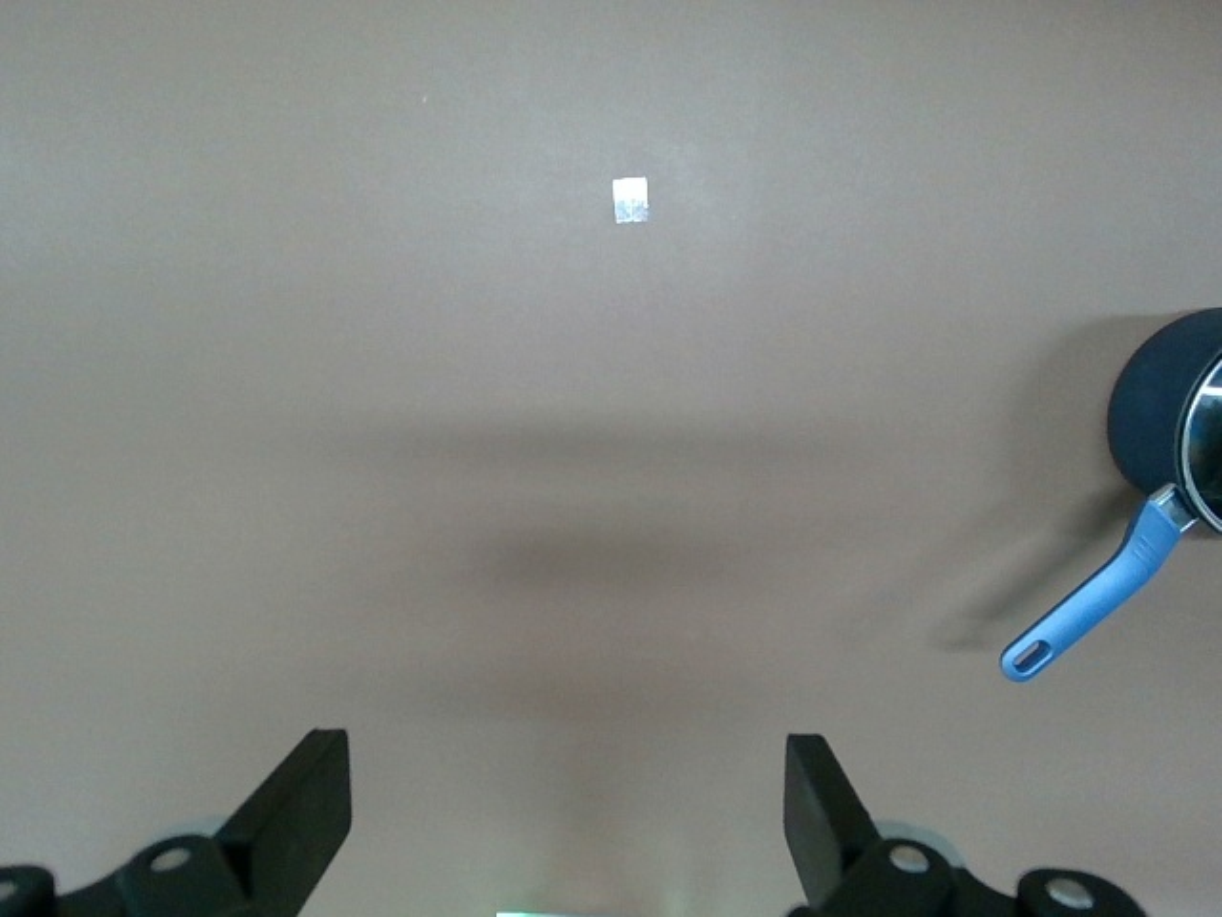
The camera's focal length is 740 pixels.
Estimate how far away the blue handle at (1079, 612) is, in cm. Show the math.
True size: about 17.3 cm
Endpoints: (1013, 681), (1183, 504)
Size in the image = sqrt((1183 - 1013)^2 + (681 - 504)^2) = 245 px
Depth = focal length * true size / size in the image = 740 * 17.3 / 245 = 52.3 cm
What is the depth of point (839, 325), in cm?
56.2
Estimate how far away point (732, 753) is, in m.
0.647
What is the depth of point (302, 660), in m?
0.625
